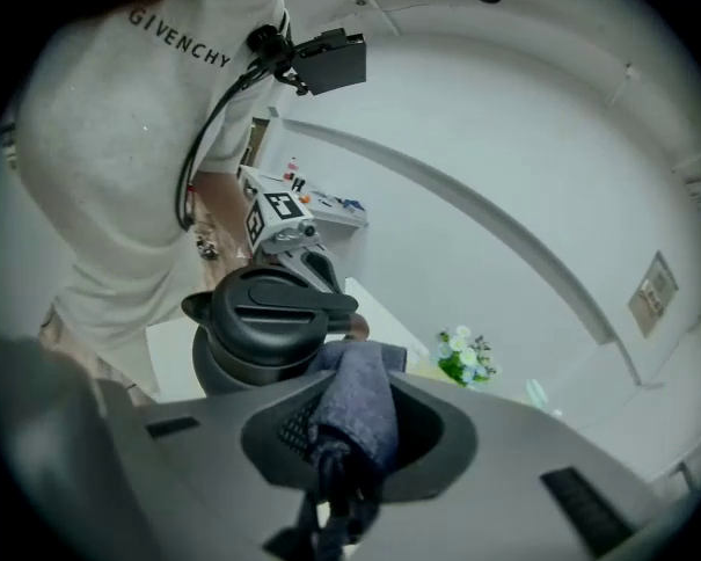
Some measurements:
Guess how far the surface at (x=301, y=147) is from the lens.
approx. 2.302 metres
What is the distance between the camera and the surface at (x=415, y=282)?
approx. 1.533 metres
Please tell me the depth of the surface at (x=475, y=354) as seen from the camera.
approx. 0.296 metres
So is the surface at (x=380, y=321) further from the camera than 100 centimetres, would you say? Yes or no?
no
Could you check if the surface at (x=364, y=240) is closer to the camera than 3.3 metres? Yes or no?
yes
